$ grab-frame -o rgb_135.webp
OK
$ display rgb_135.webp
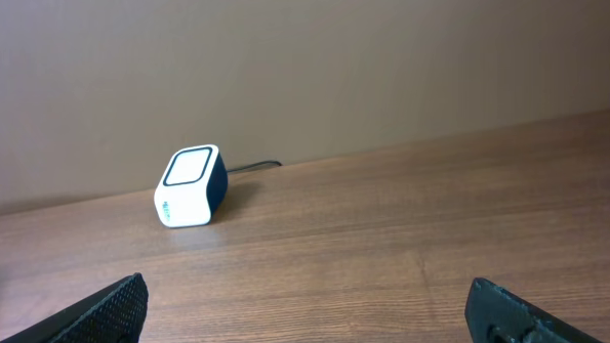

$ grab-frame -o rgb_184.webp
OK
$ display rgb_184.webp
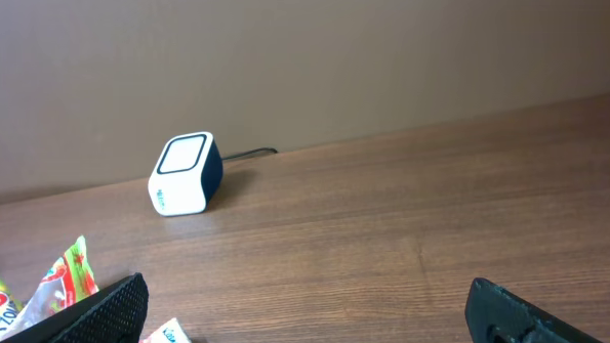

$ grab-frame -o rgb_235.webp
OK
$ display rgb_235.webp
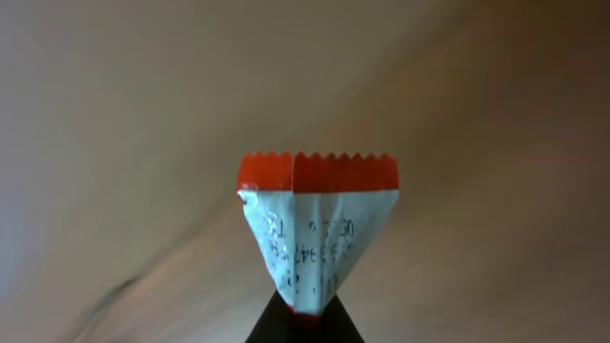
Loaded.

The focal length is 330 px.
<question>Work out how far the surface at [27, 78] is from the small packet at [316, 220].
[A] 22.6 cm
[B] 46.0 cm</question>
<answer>[A] 22.6 cm</answer>
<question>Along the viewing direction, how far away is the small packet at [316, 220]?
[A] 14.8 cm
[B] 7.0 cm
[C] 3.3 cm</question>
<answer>[B] 7.0 cm</answer>
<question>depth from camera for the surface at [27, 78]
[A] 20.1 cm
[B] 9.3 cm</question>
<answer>[A] 20.1 cm</answer>
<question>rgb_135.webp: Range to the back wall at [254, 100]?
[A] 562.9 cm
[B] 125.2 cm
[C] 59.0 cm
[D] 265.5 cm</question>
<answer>[C] 59.0 cm</answer>
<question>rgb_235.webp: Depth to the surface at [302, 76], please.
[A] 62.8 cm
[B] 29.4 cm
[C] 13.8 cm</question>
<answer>[B] 29.4 cm</answer>
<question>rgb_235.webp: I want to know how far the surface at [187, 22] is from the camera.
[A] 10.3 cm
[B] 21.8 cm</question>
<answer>[B] 21.8 cm</answer>
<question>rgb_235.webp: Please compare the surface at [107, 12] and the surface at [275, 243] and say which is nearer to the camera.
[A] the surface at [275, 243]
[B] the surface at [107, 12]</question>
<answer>[A] the surface at [275, 243]</answer>
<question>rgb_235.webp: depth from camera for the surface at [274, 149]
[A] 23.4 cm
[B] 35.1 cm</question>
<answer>[B] 35.1 cm</answer>
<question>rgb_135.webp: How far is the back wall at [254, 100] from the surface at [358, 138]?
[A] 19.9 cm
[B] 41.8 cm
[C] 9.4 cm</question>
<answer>[A] 19.9 cm</answer>
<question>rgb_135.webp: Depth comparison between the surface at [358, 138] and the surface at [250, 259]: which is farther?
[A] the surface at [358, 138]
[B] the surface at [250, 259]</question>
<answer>[A] the surface at [358, 138]</answer>
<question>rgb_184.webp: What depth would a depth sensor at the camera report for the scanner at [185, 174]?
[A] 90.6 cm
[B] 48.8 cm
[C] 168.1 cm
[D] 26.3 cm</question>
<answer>[B] 48.8 cm</answer>
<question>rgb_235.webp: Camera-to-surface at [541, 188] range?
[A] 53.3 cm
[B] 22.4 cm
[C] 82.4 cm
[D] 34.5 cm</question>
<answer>[B] 22.4 cm</answer>
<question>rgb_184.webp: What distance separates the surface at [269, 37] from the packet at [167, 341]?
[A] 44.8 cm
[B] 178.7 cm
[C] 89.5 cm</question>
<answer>[A] 44.8 cm</answer>
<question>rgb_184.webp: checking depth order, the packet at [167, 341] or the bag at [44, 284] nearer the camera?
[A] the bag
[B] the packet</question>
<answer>[B] the packet</answer>
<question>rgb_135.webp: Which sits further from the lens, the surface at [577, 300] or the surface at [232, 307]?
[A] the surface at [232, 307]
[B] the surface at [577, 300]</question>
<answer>[A] the surface at [232, 307]</answer>
